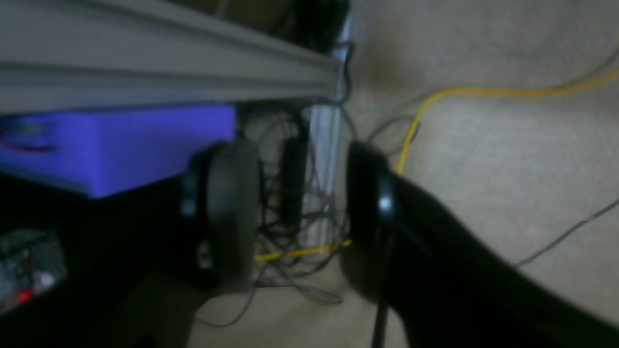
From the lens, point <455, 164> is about 0.677 m away.
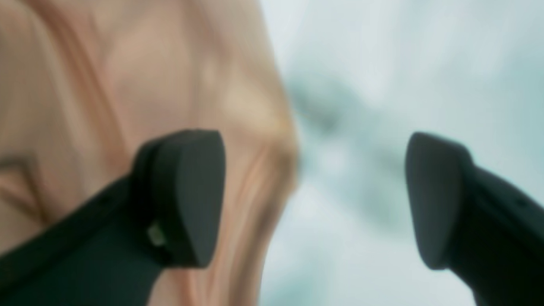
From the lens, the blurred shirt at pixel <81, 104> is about 0.242 m away.
